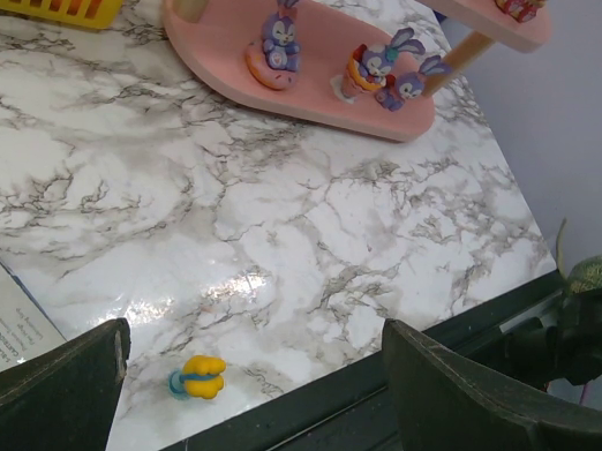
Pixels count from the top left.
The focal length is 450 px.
How wide is the toy seen at (x=198, y=380), for grasping purposes? Roughly is fine.
3 centimeters
